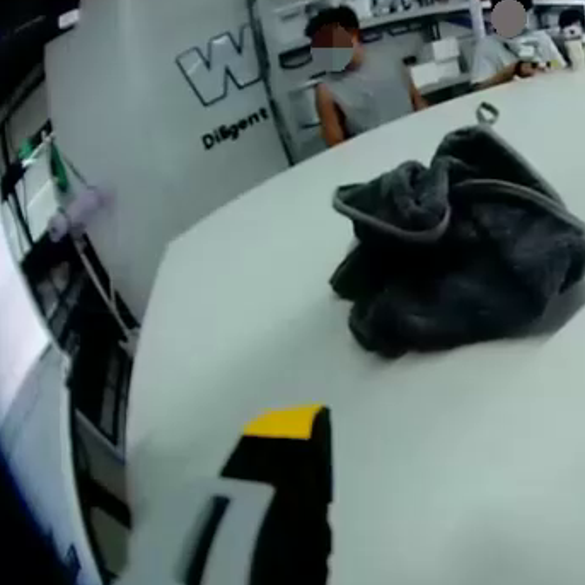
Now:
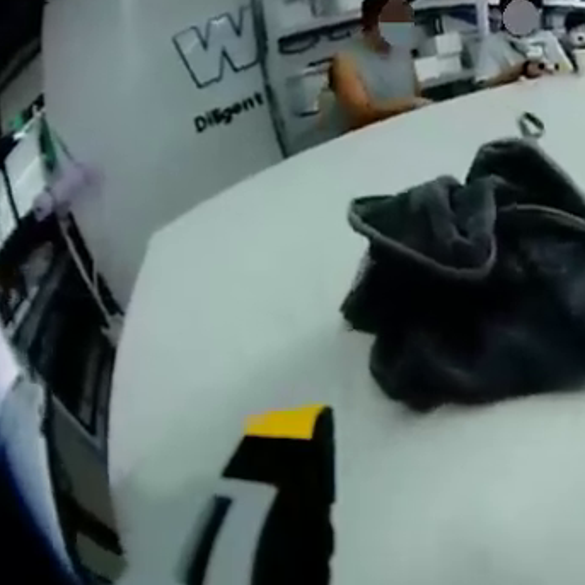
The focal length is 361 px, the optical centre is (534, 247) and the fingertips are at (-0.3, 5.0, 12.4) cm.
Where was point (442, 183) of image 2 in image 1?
[406, 167]
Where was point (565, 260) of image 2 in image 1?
[511, 223]
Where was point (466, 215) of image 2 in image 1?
[422, 190]
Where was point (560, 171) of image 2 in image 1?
[512, 151]
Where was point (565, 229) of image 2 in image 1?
[513, 198]
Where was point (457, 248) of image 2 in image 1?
[413, 215]
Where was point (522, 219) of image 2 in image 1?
[475, 191]
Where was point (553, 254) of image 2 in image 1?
[502, 220]
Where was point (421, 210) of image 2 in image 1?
[389, 191]
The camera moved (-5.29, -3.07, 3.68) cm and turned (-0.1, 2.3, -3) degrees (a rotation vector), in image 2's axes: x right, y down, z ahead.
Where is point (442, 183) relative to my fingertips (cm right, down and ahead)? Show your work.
Same point in image 1: (406, 167)
Lens distortion: too large to triangulate
Estimated depth ≈ 25.8 cm
Right of the camera ≈ -6.8 cm
Down from the camera ≈ -4.7 cm
From the fingertips = (right, down, depth) - fingertips = (-6.8, -4.7, 25.8) - (-0.3, 5.0, 12.4) = (-6.5, -9.7, 13.4) cm
If I closed now, would that point be between the fingertips? no
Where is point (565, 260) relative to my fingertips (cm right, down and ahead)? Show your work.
Same point in image 1: (511, 223)
Lens distortion: small
With the camera's turn undone = (511, 223) rotated by (0.1, -2.3, 3) degrees = (498, 221)
Parallax in x = 498 - 565 = -67 px
Pixels from centre = 498 - 534 = -36 px
Depth = (focal length * move right - pixels from centre * move ahead) / parallax = (361 * (-5.29) - (-36) * 3.68) / (-67) = (-1909.69 - (-132.48)) / (-67) = -1777.21 / (-67) = 26.5 cm
Right of the camera = (x - centre x) * depth / focal length = (565 - 534) * 26.5 / 361 = 2.3 cm
Down from the camera = (y - centre y) * depth / focal length = (260 - 247) * 26.5 / 361 = 1.0 cm
From the fingertips = (right, down, depth) - fingertips = (2.3, 1.0, 26.5) - (-0.3, 5.0, 12.4) = (2.6, -4.0, 14.1) cm
If I closed now, would that point be between the fingertips? no
